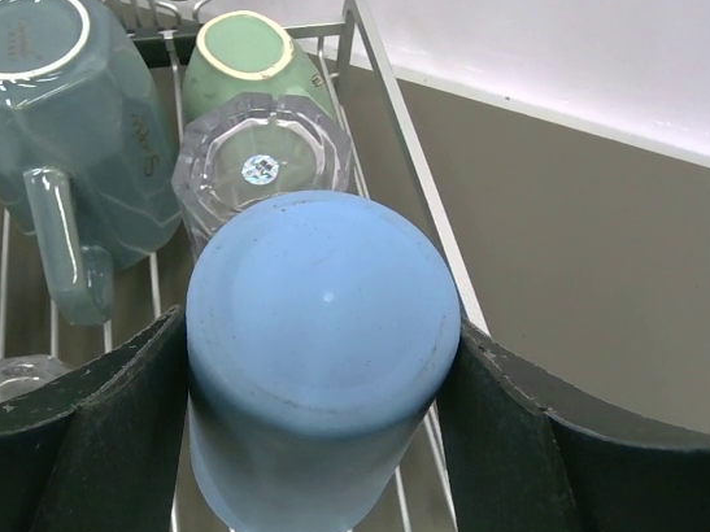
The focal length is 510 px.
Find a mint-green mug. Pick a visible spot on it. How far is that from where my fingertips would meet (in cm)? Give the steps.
Where the fingertips would meet: at (316, 320), depth ≈ 14.9 cm
Mint-green mug: at (245, 57), depth ≈ 24.2 cm
Ahead = object depth - fingertip depth = 24.2 - 14.9 = 9.3 cm
Right of the fingertips ≈ -3.6 cm
Down from the fingertips ≈ -11.2 cm
Distance = √(ahead² + right² + down²) = √(9.3² + (-3.6)² + (-11.2)²) = 15.0 cm
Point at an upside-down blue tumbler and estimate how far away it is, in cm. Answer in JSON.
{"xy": [323, 350], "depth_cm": 10.2}
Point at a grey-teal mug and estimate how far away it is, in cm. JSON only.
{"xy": [44, 78], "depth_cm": 16.7}
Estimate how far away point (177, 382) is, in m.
0.10
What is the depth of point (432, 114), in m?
0.38
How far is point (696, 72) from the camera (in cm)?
35.5
